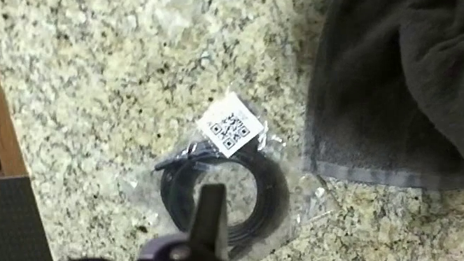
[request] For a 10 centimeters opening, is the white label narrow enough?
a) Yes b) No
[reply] a) Yes
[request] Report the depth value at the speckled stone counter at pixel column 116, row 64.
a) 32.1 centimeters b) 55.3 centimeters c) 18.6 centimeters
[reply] b) 55.3 centimeters
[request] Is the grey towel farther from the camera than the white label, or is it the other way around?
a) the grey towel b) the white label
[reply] b) the white label
